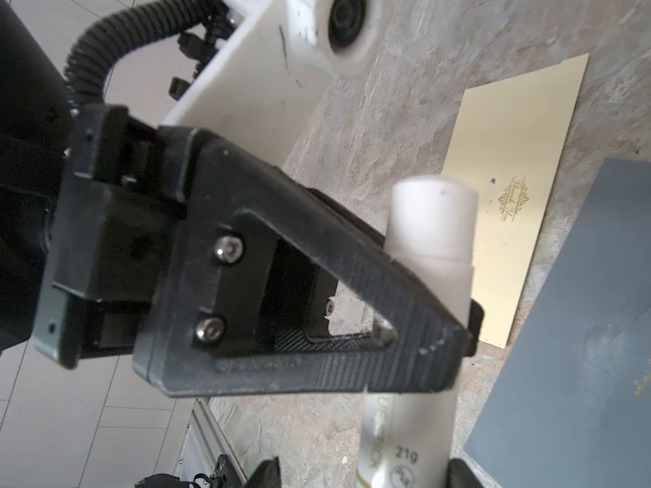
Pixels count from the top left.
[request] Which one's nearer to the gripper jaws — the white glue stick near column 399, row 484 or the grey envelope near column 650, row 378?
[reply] The white glue stick
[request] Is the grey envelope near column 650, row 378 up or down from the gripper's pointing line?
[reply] Down
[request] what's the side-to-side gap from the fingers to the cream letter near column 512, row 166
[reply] Right 137 millimetres
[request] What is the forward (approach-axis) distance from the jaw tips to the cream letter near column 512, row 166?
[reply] Around 236 millimetres
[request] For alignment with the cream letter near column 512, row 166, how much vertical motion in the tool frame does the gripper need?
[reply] Up 40 millimetres
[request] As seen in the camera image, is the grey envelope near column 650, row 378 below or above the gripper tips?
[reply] Above
